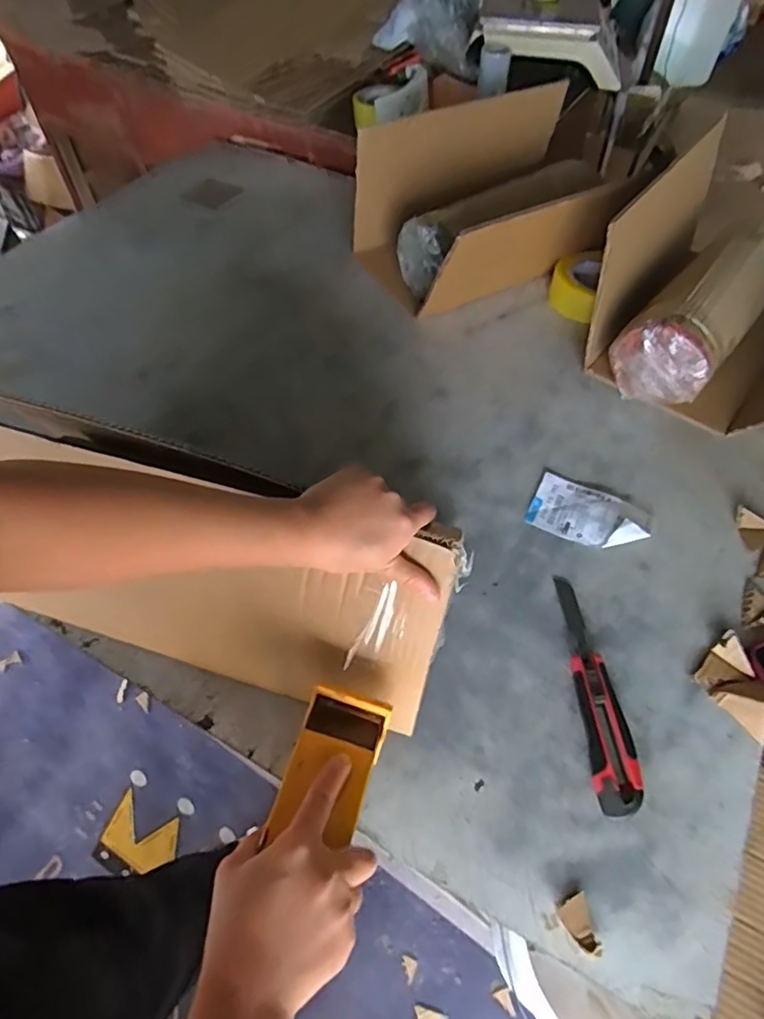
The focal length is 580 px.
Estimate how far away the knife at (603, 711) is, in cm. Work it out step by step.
Opposite edges: (567, 580), (626, 816)
Real size across the view ~ 22.5 cm
Apparent size = sqrt((626 - 567)**2 + (816 - 580)**2) = 243 px
Distance = focal length * real size / apparent size = 580 * 22.5 / 243 = 53.7 cm
